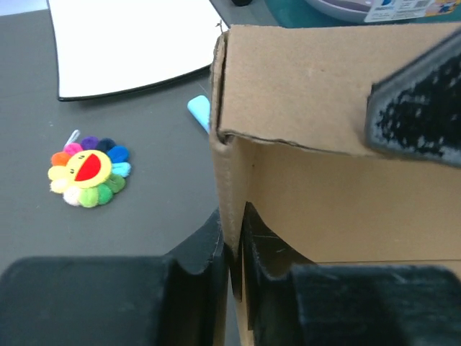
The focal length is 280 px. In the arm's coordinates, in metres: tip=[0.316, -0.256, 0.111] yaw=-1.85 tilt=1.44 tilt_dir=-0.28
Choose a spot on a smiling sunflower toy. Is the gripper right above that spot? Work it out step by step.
Smiling sunflower toy: pixel (88, 172)
Going straight down, the gripper lands at: (235, 209)
Gap right in the image ≈ -0.134 m
Gap up in the image ≈ 0.072 m
Image right, in the arm's axes = (cos(yaw), sin(yaw)) = (cos(-1.85), sin(-1.85)) = (-0.276, -0.961)
Image up, in the arm's axes = (-sin(yaw), cos(yaw)) = (0.961, -0.276)
Move = gap right × image right + gap up × image up = -0.134 × (-0.276, -0.961) + 0.072 × (0.961, -0.276) = (0.106, 0.109) m
Goal = tip + move = (0.316, -0.256) + (0.106, 0.109) = (0.422, -0.147) m
Length of the move = √(0.106² + 0.109²) = 0.152 m
Lined up (within 0.02 m)? 0.152 ≥ 0.02, so no
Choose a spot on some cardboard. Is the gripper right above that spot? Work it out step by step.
Cardboard: pixel (344, 203)
Going straight down, the gripper lands at: (235, 209)
Gap right in the image ≈ 0.066 m
Gap up in the image ≈ 0.013 m
Image right, in the arm's axes = (cos(yaw), sin(yaw)) = (cos(-1.85), sin(-1.85)) = (-0.276, -0.961)
Image up, in the arm's axes = (-sin(yaw), cos(yaw)) = (0.961, -0.276)
Move = gap right × image right + gap up × image up = 0.066 × (-0.276, -0.961) + 0.013 × (0.961, -0.276) = (-0.006, -0.067) m
Goal = tip + move = (0.316, -0.256) + (-0.006, -0.067) = (0.310, -0.323) m
Length of the move = √((-0.006)² + (-0.067)²) = 0.067 m
Lined up (within 0.02 m)? 0.067 ≥ 0.02, so no
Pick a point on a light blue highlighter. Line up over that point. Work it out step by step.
Light blue highlighter: pixel (199, 106)
Going straight down, the gripper lands at: (235, 209)
Gap right in the image ≈ -0.039 m
Gap up in the image ≈ 0.152 m
Image right, in the arm's axes = (cos(yaw), sin(yaw)) = (cos(-1.85), sin(-1.85)) = (-0.276, -0.961)
Image up, in the arm's axes = (-sin(yaw), cos(yaw)) = (0.961, -0.276)
Move = gap right × image right + gap up × image up = -0.039 × (-0.276, -0.961) + 0.152 × (0.961, -0.276) = (0.157, -0.004) m
Goal = tip + move = (0.316, -0.256) + (0.157, -0.004) = (0.473, -0.260) m
Length of the move = √(0.157² + (-0.004)²) = 0.157 m
Lined up before moving (within 0.02 m)? 0.157 ≥ 0.02, so no
